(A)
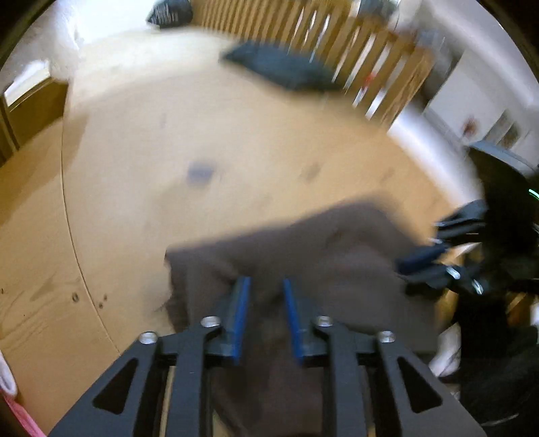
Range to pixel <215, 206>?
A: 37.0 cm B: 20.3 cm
B
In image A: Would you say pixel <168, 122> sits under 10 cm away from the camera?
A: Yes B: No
B
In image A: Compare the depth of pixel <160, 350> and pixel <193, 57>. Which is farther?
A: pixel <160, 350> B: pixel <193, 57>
B
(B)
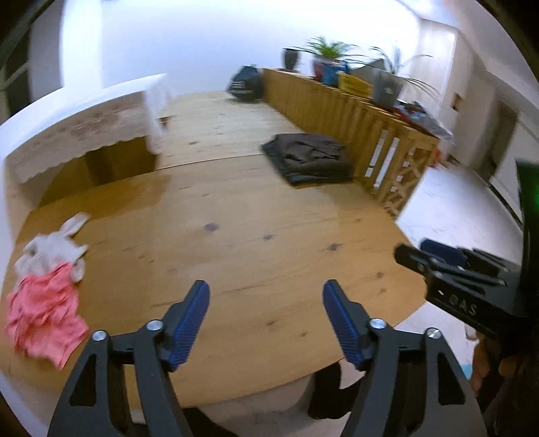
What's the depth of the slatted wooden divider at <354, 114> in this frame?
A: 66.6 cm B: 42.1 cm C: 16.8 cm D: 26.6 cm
A
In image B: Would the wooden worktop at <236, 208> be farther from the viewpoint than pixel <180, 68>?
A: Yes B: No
B
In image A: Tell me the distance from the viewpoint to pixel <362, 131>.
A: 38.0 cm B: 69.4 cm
A
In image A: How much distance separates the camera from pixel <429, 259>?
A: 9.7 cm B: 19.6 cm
B
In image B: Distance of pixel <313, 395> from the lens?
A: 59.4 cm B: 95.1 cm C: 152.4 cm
A
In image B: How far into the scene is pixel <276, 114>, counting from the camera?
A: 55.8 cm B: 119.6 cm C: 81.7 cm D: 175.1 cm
B
